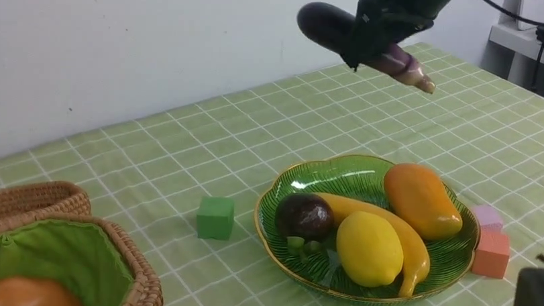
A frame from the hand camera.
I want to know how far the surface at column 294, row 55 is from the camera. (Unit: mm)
roughly 1004 mm
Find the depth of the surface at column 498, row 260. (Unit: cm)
roughly 59.8 cm
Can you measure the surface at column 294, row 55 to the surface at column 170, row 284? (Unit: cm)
roughly 51.2 cm
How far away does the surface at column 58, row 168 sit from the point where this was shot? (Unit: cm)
roughly 77.5 cm
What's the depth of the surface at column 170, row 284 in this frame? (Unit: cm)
roughly 60.5 cm
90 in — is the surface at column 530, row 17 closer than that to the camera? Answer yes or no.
yes
